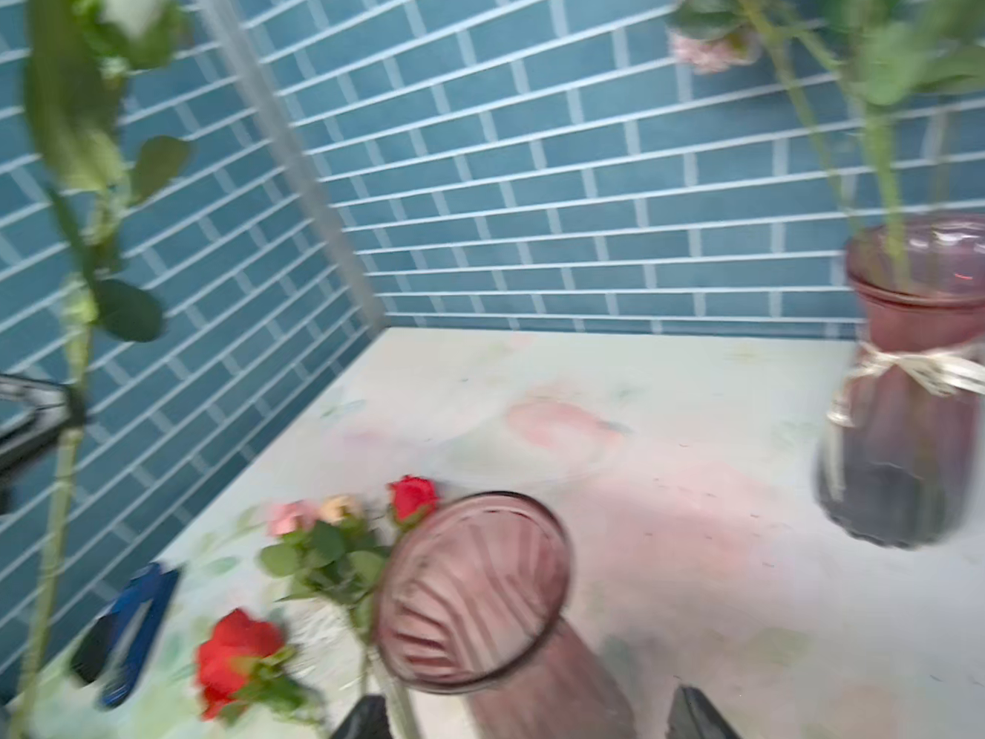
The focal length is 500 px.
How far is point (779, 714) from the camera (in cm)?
34.5
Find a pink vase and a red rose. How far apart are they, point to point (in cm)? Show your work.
Pink vase: pixel (477, 561), depth ≈ 25.9 cm
Red rose: pixel (245, 641), depth ≈ 46.3 cm
Offset in the image plane ≈ 26.3 cm
Depth offset = 46.3 - 25.9 = 20.4 cm
Straight-line distance = √(offset in the image plane² + depth offset²) = √(26.3² + 20.4²) = 33.3 cm
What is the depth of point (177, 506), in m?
0.748
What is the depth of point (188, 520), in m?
0.763
